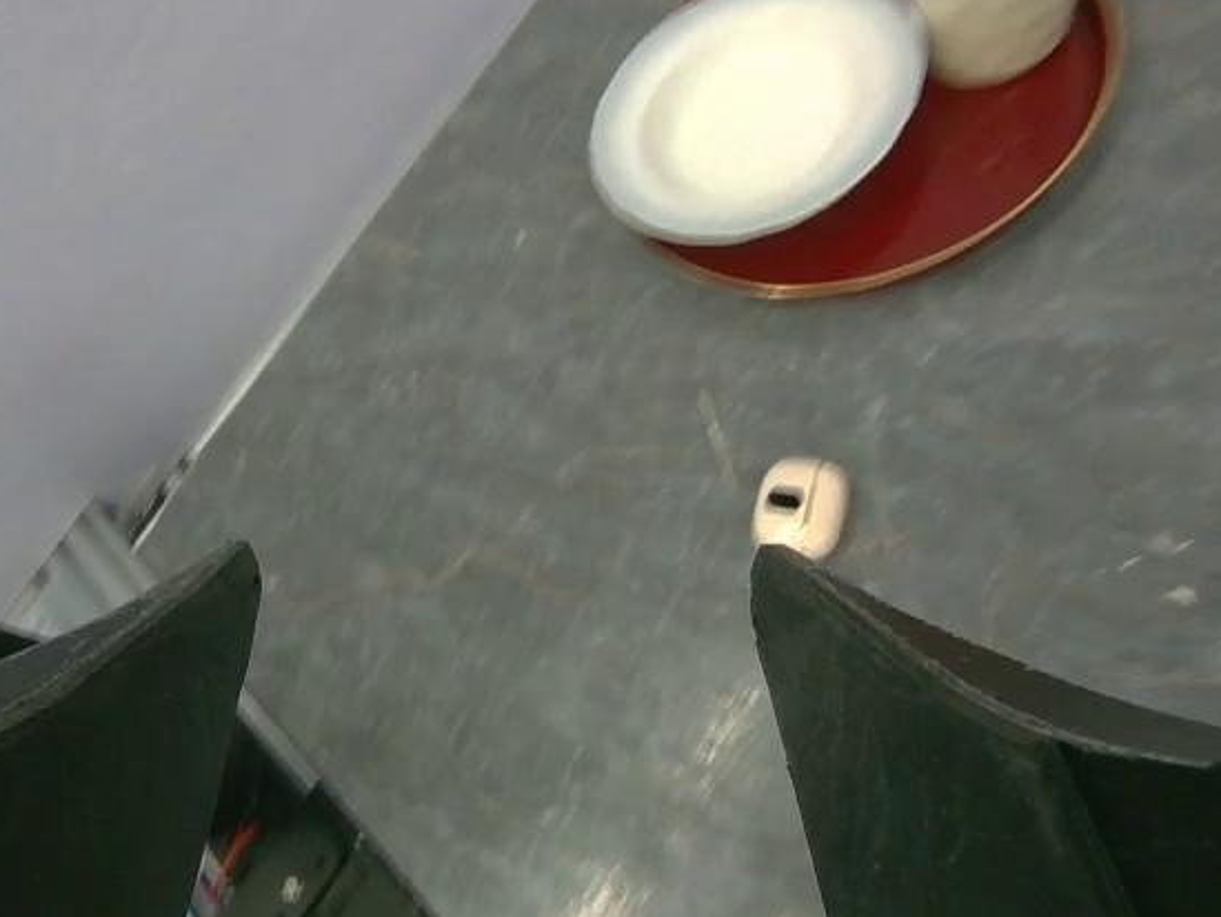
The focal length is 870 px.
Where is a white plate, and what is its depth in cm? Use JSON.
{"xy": [758, 103], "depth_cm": 56.9}
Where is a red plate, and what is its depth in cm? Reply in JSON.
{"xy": [975, 154], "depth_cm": 50.2}
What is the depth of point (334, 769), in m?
0.54
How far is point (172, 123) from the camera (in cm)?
65.4
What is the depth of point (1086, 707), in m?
0.08
